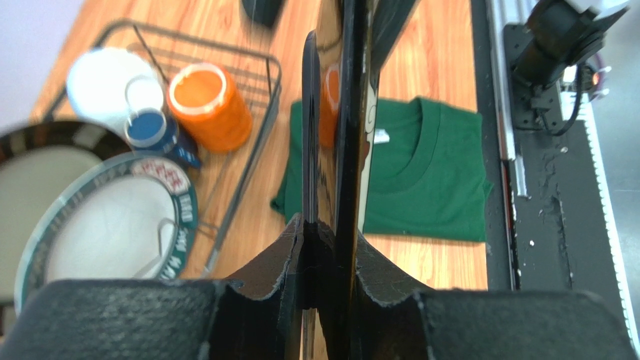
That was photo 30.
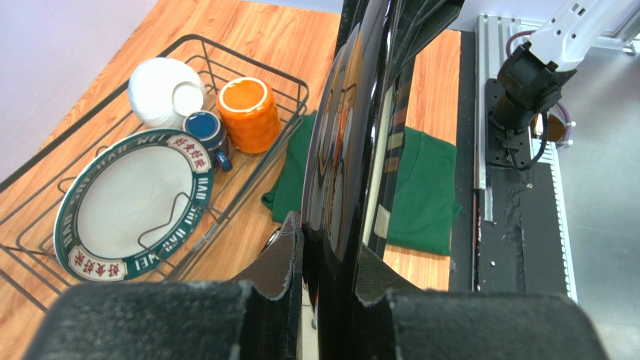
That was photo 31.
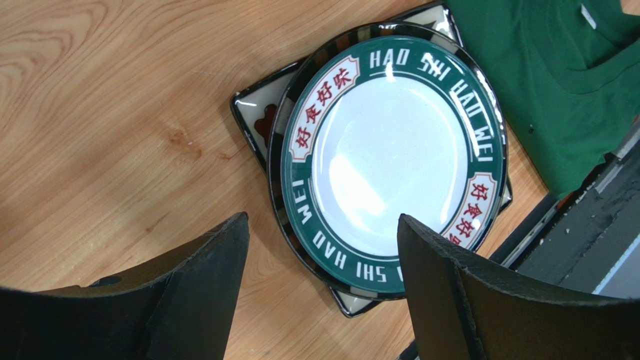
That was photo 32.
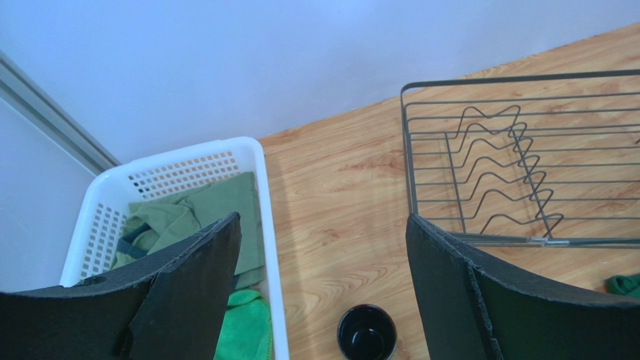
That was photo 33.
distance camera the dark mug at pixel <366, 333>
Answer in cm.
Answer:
About 36.9 centimeters
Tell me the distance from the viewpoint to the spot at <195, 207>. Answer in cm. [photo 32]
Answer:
About 24.6 centimeters
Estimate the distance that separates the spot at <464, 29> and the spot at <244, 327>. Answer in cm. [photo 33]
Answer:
About 58.9 centimeters
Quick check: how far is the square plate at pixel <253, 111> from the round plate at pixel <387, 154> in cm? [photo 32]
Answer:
About 11.2 centimeters
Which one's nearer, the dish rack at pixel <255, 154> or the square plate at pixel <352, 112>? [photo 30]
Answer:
The square plate
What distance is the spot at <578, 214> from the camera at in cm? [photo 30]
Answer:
About 42.8 centimeters
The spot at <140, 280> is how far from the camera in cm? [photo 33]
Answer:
About 7.1 centimeters
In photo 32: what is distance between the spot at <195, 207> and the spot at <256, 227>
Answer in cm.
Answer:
About 5.0 centimeters
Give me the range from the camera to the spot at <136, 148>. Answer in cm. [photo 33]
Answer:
About 56.9 centimeters
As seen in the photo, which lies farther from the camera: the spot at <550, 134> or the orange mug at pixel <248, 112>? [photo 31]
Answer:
The spot at <550, 134>
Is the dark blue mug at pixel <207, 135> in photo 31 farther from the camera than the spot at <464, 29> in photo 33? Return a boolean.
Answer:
False
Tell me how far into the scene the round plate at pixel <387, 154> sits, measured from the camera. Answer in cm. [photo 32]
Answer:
About 26.8 centimeters
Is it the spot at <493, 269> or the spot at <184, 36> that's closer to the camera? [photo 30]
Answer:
The spot at <493, 269>
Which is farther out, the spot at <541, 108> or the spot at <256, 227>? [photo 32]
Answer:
The spot at <541, 108>
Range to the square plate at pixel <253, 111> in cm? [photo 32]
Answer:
About 23.6 centimeters
